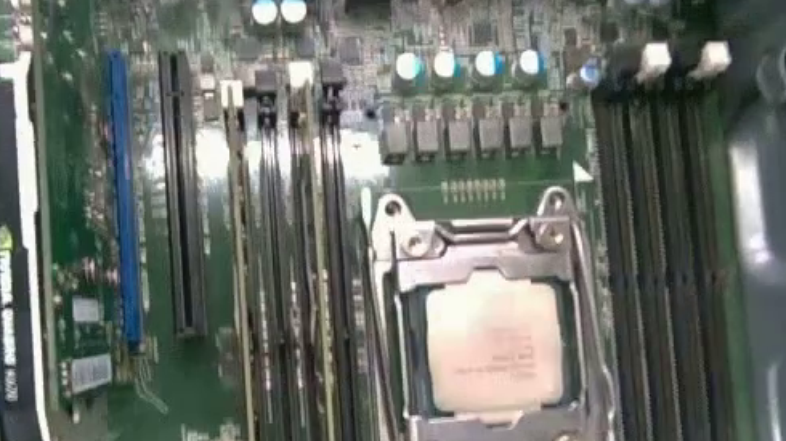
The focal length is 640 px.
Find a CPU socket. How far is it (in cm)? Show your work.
Pixel: (490, 371)
Opposite edges: (370, 354), (598, 332)
Span in the image = sqrt((598 - 370)**2 + (354 - 332)**2) = 229 px
True span ~ 7.6 cm
Depth = focal length * true span / span in the image = 640 * 7.6 / 229 = 21.2 cm
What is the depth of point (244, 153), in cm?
20.4
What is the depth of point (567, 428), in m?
0.203
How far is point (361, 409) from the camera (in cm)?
20.3
